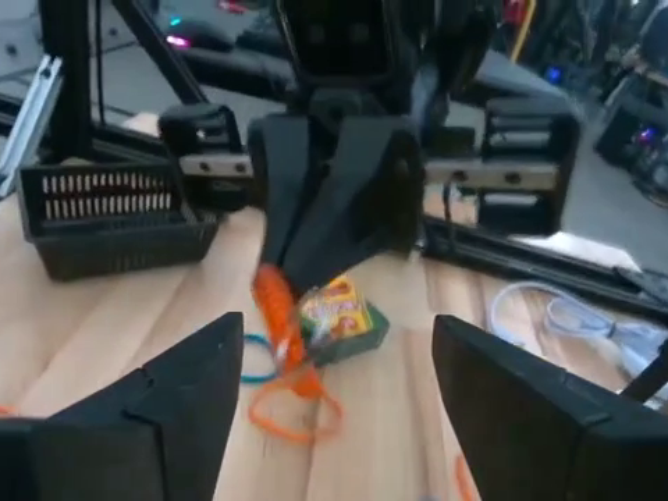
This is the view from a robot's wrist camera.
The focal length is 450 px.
1. depth of the spot at (x=472, y=450)
A rough figure will do. Tell me briefly.
3 inches.
2. Judging by depth only, is the spot at (x=522, y=84) nearer to the viewer than the spot at (x=635, y=42)? (yes/no)
Yes
3. From the camera, how far is the spot at (x=320, y=227)? A rough figure will do. Tell me briefly.
6 inches or so.
4. Which one's further back, the spot at (x=564, y=434) or the spot at (x=376, y=196)? Tell me briefly.
Looks like the spot at (x=376, y=196).
5. How far back from the lens is the spot at (x=75, y=49)? A rough figure will do. Answer in a sentence.
The spot at (x=75, y=49) sits about 17 inches away.
6. Based on this photo, what's the distance between the spot at (x=635, y=42) and the spot at (x=376, y=196)? A rough figure will do. Tell me briefly.
Estimated: 189 inches.
